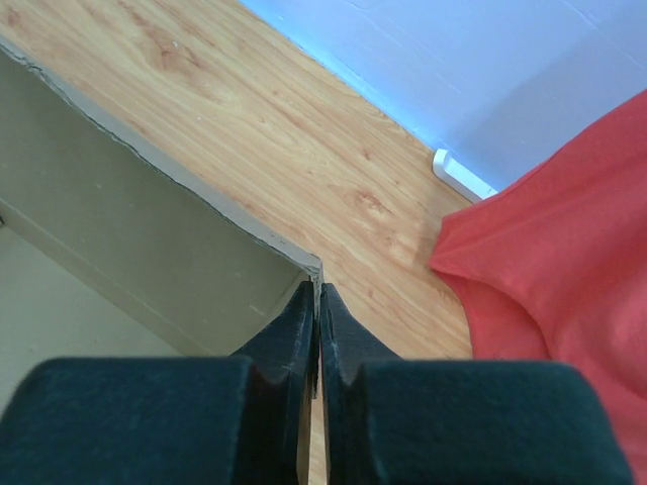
The picture puts pixel (308, 14) at a depth of 548 millimetres.
Looking at pixel (122, 320) and pixel (506, 45), the camera sits closer to pixel (122, 320).
Pixel (430, 266) sits 470 millimetres from the camera.
Seen from the camera, of pixel (282, 332) and pixel (112, 72) the further one is pixel (112, 72).
The z-distance from the camera to pixel (187, 140) is 456 millimetres.
